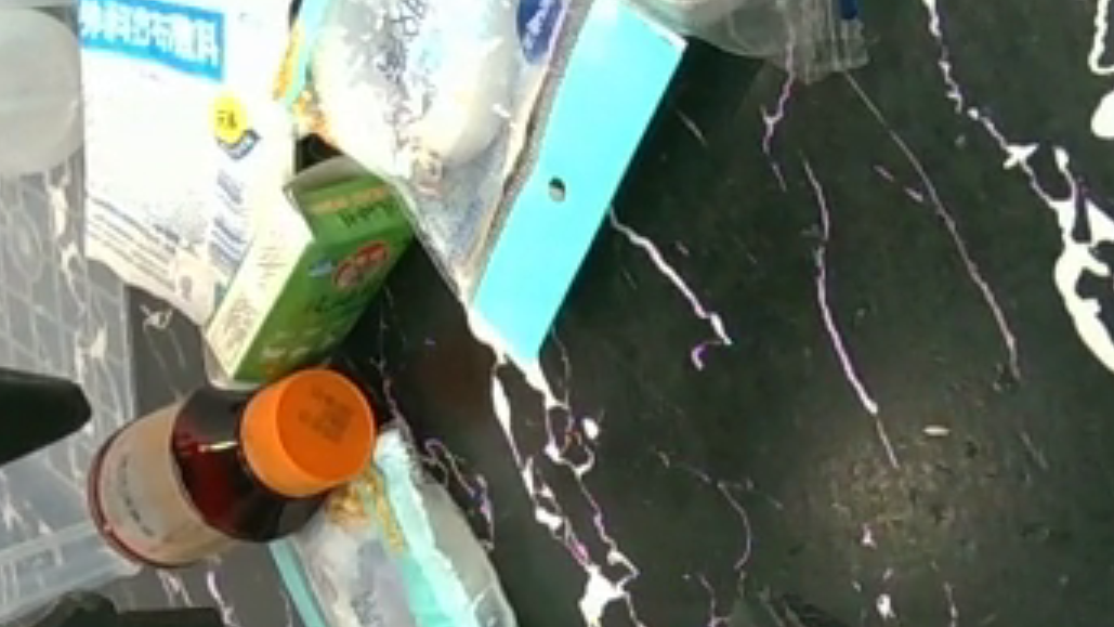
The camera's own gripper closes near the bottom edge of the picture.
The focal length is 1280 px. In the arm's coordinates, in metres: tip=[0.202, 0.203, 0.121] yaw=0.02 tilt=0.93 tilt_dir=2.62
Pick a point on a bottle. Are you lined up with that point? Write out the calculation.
Bottle: pixel (222, 469)
Spot straight below the gripper: (908, 391)
Error right in the image ≈ -0.153 m
Error up in the image ≈ -0.057 m
Image right, in the arm's axes = (cos(yaw), sin(yaw)) = (cos(0.02), sin(0.02)) = (1.000, 0.020)
Image up, in the arm's axes = (-sin(yaw), cos(yaw)) = (-0.020, 1.000)
Move = error right · image right + error up · image up = -0.153 · (1.000, 0.020) + (-0.057) · (-0.020, 1.000) = (-0.152, -0.060) m
Target = tip + move = (0.202, 0.203) + (-0.152, -0.060) = (0.050, 0.143) m
Length of the move = √((-0.152)² + (-0.060)²) = 0.163 m
Lined up (within 0.02 m)? 0.163 ≥ 0.02, so no
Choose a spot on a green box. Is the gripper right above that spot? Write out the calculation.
Green box: pixel (332, 235)
Spot straight below the gripper: (908, 391)
Error right in the image ≈ -0.119 m
Error up in the image ≈ 0.007 m
Image right, in the arm's axes = (cos(yaw), sin(yaw)) = (cos(0.02), sin(0.02)) = (1.000, 0.020)
Image up, in the arm's axes = (-sin(yaw), cos(yaw)) = (-0.020, 1.000)
Move = error right · image right + error up · image up = -0.119 · (1.000, 0.020) + 0.007 · (-0.020, 1.000) = (-0.119, 0.005) m
Target = tip + move = (0.202, 0.203) + (-0.119, 0.005) = (0.083, 0.208) m
Length of the move = √((-0.119)² + 0.005²) = 0.119 m
Lined up (within 0.02 m)? 0.119 ≥ 0.02, so no
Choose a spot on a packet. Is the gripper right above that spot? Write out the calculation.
Packet: pixel (391, 576)
Spot straight below the gripper: (908, 391)
Error right in the image ≈ -0.120 m
Error up in the image ≈ -0.083 m
Image right, in the arm's axes = (cos(yaw), sin(yaw)) = (cos(0.02), sin(0.02)) = (1.000, 0.020)
Image up, in the arm's axes = (-sin(yaw), cos(yaw)) = (-0.020, 1.000)
Move = error right · image right + error up · image up = -0.120 · (1.000, 0.020) + (-0.083) · (-0.020, 1.000) = (-0.118, -0.085) m
Target = tip + move = (0.202, 0.203) + (-0.118, -0.085) = (0.084, 0.118) m
Length of the move = √((-0.118)² + (-0.085)²) = 0.145 m
Lined up (within 0.02 m)? 0.145 ≥ 0.02, so no
